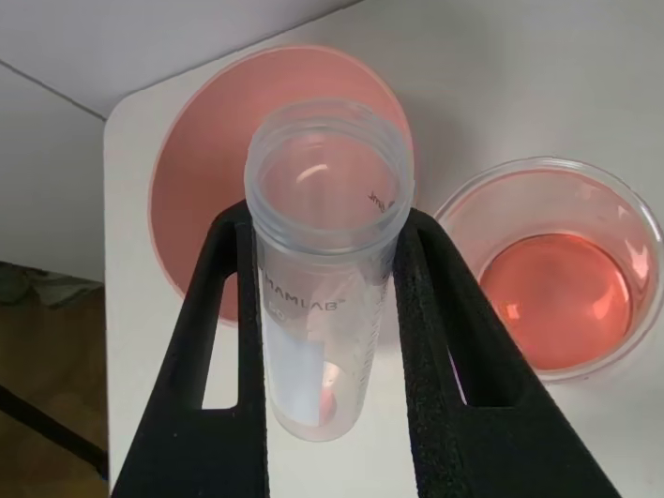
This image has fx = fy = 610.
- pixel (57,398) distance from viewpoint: 1.387 metres
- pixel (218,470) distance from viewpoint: 0.071 metres
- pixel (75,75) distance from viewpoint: 0.419 metres
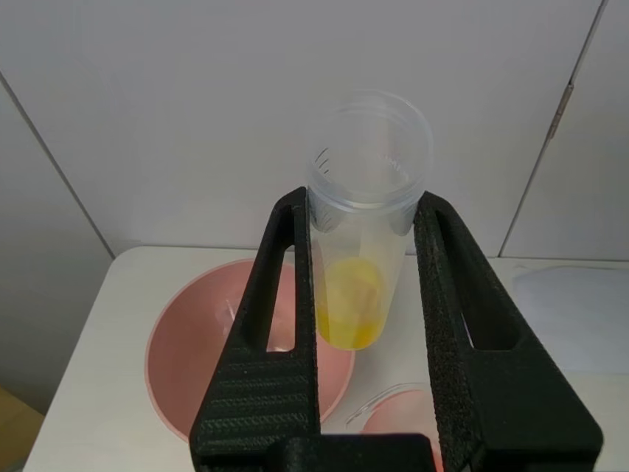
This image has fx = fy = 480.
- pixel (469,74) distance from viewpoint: 0.312 metres
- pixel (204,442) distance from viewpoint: 0.068 metres
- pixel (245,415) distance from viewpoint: 0.071 metres
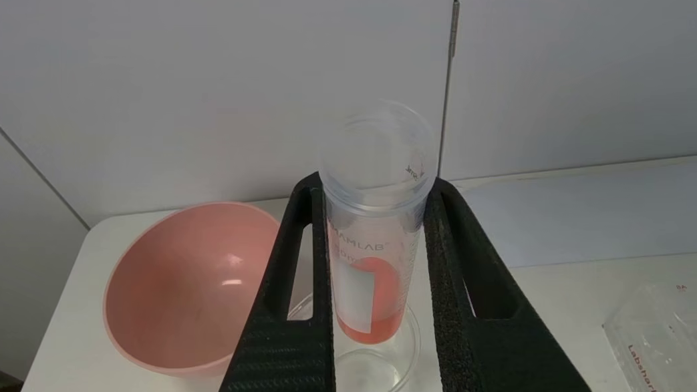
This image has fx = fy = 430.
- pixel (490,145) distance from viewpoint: 0.438 metres
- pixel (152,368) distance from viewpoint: 0.282 metres
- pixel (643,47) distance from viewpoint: 0.364 metres
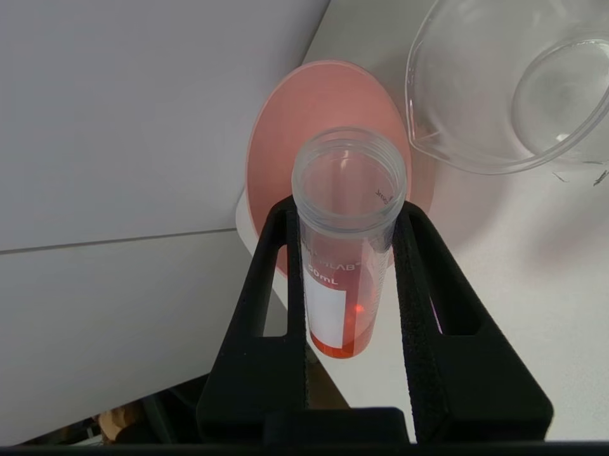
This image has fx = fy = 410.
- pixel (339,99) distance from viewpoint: 0.287 metres
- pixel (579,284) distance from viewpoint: 0.225 metres
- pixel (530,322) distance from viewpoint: 0.246 metres
